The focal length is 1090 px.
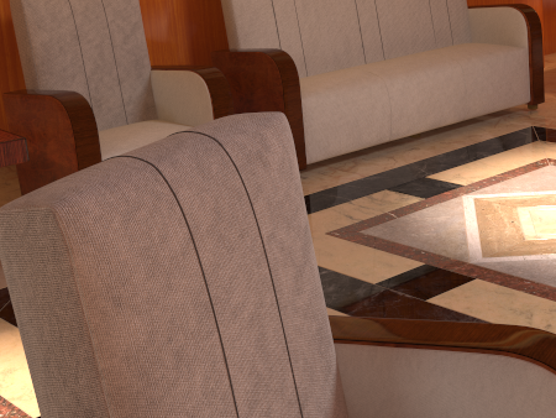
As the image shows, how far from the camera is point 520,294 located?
3436 mm

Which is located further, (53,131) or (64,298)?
(53,131)

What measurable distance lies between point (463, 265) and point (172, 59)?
2.21 m

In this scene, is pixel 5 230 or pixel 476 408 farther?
pixel 476 408

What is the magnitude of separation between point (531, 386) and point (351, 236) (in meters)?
2.52

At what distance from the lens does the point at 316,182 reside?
494cm

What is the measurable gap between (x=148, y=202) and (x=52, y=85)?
320cm

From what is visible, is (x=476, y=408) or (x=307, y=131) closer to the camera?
(x=476, y=408)

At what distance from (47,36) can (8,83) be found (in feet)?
1.68

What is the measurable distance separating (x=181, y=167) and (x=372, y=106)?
3.74m

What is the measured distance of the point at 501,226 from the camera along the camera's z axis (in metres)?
4.09

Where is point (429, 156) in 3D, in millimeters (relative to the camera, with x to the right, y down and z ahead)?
(725, -251, 5210)

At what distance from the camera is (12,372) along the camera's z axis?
3275 mm

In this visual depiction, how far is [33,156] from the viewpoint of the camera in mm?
4431

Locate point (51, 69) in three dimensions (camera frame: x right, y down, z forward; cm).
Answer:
(-91, -57, 450)

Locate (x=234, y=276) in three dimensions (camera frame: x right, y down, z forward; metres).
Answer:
(-0.06, 0.09, 1.54)

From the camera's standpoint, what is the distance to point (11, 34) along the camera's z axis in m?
4.87

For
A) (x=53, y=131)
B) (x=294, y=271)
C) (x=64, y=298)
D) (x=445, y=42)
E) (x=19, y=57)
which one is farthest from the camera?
(x=445, y=42)

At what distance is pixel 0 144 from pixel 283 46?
75.3 inches

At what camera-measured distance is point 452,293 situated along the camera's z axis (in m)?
3.50

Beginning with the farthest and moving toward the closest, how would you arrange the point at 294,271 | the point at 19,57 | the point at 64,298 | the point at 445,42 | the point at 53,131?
the point at 445,42
the point at 19,57
the point at 53,131
the point at 294,271
the point at 64,298

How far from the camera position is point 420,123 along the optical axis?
5398 mm

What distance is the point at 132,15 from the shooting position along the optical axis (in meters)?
4.71
